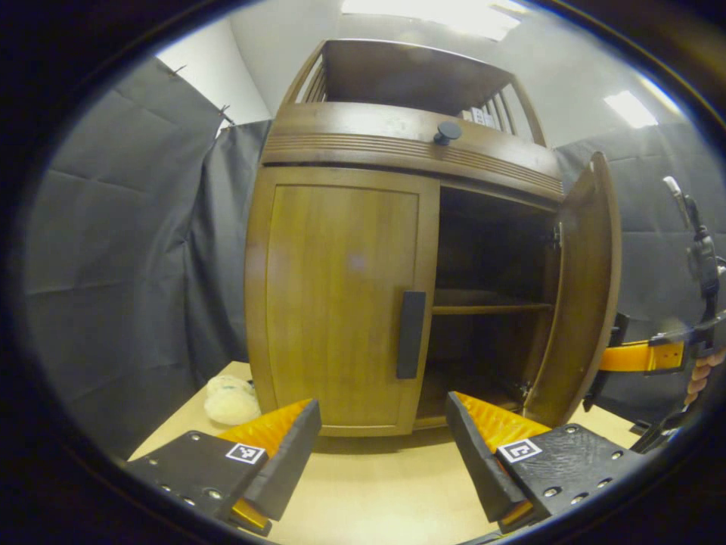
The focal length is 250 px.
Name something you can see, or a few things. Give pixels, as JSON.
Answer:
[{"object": "cabinet", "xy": [414, 151]}]

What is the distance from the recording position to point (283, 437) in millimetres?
87

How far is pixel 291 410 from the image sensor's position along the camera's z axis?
0.114 m

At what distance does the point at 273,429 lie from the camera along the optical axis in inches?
3.62

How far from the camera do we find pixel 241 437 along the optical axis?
78 millimetres

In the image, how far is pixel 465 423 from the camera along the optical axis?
0.093 m
